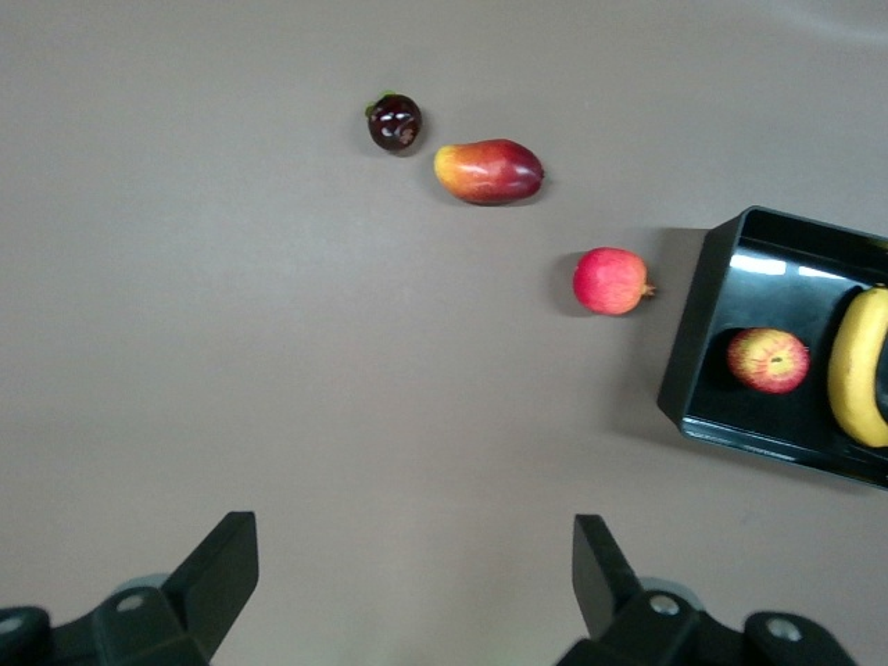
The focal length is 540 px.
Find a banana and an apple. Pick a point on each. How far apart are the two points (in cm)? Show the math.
Banana: pixel (860, 368), depth ≈ 58.8 cm
Apple: pixel (766, 358), depth ≈ 56.9 cm
Gap across the image ≈ 11.7 cm
Depth gap = 58.8 - 56.9 = 1.9 cm
Straight-line distance = √(gap across the image² + depth gap²) = √(11.7² + 1.9²) = 11.9 cm
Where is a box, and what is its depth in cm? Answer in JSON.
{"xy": [699, 333], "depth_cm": 56.0}
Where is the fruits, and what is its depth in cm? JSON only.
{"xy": [608, 282], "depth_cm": 57.0}
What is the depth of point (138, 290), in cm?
66.7
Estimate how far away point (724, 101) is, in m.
0.612
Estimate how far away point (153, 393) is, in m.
0.678
